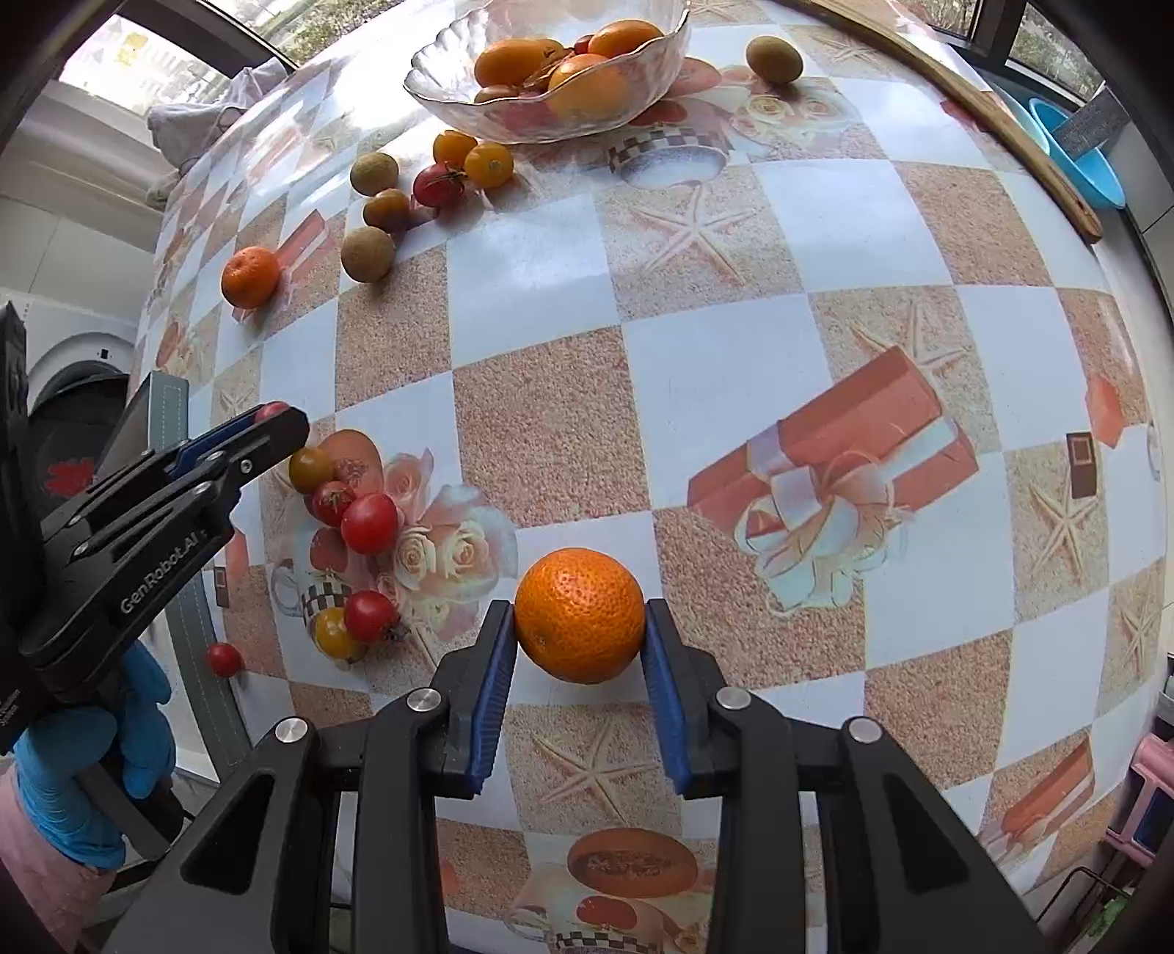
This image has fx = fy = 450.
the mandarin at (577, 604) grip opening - 3.2cm
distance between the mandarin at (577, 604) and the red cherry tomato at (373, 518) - 9.1cm
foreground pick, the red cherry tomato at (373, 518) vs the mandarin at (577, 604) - the mandarin
